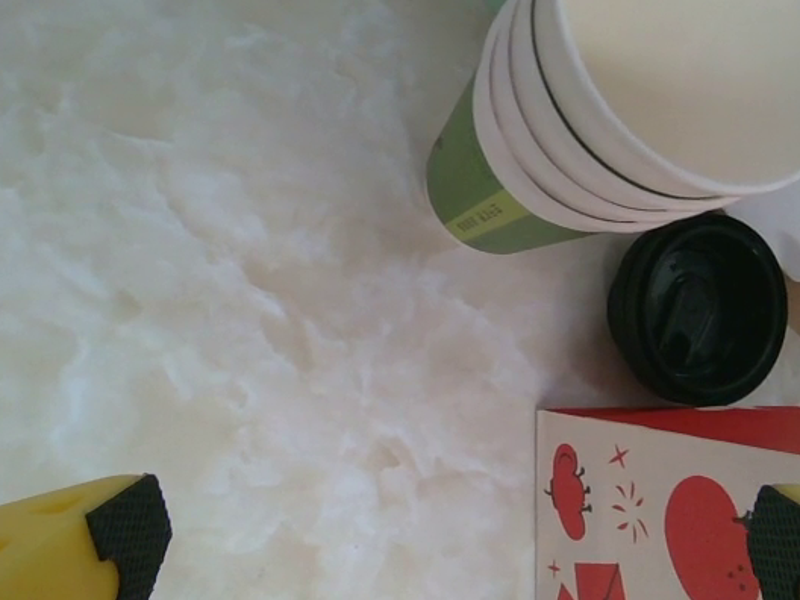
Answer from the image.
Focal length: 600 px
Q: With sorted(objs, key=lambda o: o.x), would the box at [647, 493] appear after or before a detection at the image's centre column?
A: after
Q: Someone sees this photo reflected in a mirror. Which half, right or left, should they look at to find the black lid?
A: left
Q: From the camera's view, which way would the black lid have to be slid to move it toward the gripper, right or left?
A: left
